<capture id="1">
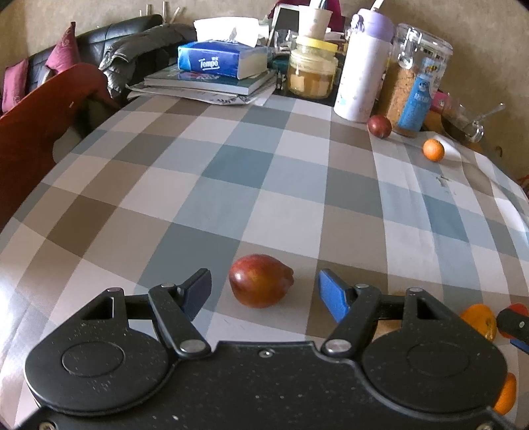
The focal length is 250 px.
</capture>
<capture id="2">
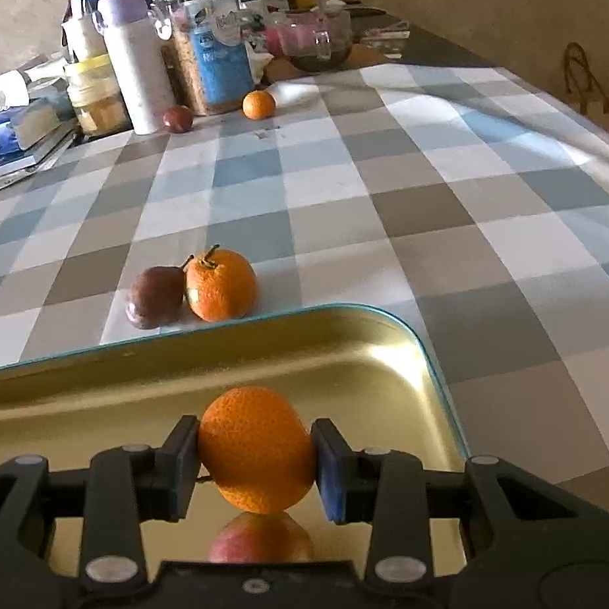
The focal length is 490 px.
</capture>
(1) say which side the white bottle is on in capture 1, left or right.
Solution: right
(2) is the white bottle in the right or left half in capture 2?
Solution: left
